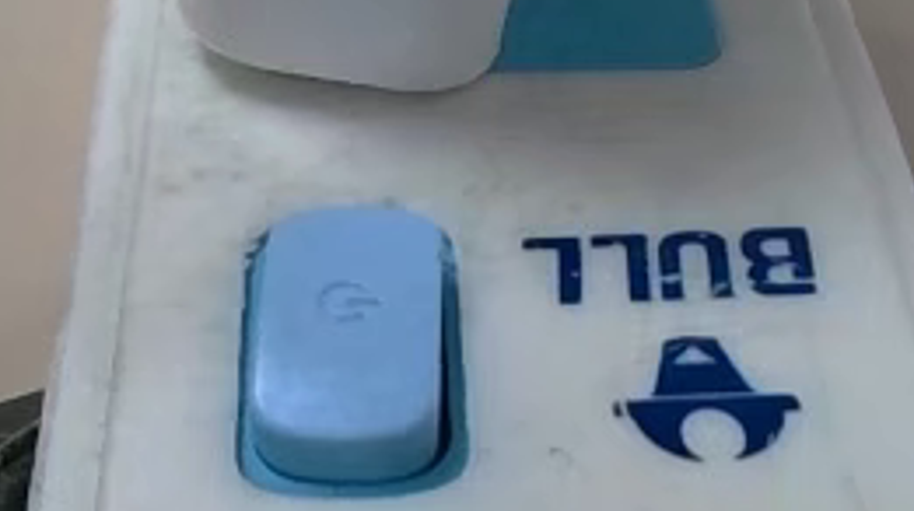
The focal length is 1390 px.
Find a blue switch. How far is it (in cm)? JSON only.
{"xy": [348, 281], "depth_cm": 7.7}
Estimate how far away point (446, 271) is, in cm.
8.2
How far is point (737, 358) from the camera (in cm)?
7.9
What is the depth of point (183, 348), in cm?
7.8
